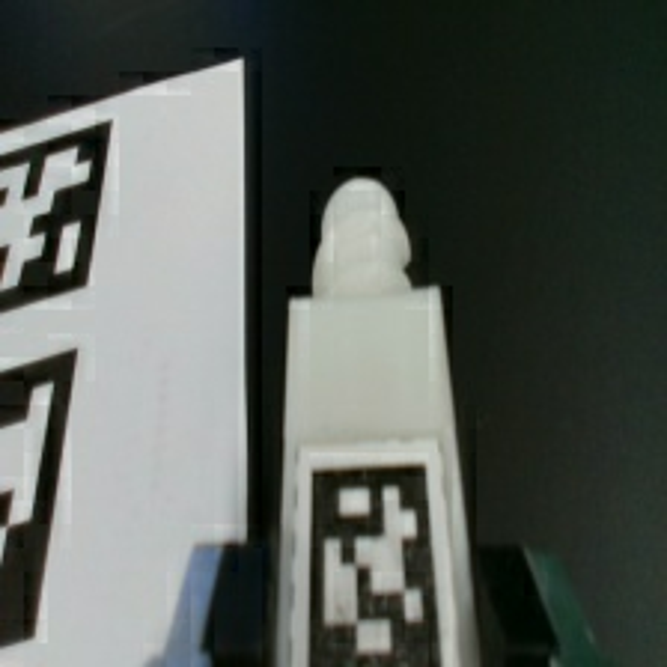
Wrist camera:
- the surface at (135, 135) z distance from camera (millimeters): 174
- range the surface at (248, 230) to the surface at (25, 87) (millimeters): 117
- the surface at (629, 507) to the surface at (314, 251) dist (millimeters): 89
